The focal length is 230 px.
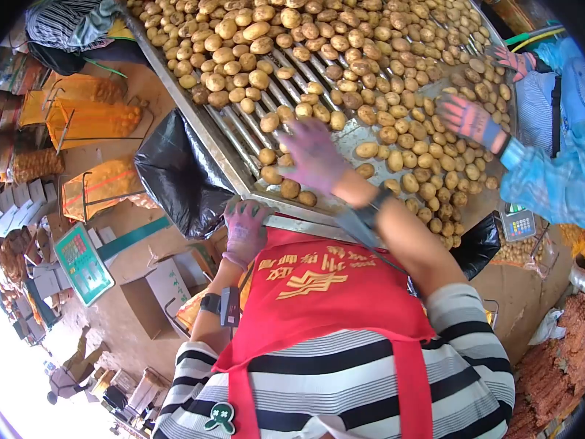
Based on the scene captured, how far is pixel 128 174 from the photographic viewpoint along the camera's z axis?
0.986 metres

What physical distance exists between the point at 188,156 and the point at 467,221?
926 mm

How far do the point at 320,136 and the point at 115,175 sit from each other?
1.118 m

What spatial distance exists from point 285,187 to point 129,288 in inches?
40.50

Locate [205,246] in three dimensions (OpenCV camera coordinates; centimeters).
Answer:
(-52.9, 16.1, 129.7)

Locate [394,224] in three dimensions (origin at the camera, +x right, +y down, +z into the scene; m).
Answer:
(0.150, 0.006, 0.310)

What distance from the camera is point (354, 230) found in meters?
0.324

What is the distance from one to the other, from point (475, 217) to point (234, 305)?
2.221ft

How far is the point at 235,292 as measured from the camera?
36.3 centimetres

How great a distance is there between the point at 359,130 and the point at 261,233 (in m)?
0.330

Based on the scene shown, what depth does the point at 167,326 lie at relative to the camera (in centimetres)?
101.6

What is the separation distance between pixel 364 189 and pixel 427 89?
385 millimetres

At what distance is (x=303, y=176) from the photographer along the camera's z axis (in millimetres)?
393

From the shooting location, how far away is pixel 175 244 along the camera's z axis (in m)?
1.404

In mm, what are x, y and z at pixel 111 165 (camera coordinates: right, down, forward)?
(-914, -293, 851)

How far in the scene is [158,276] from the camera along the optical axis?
1.050 m

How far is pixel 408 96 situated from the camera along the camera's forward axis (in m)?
0.427

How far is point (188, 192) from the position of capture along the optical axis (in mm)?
734
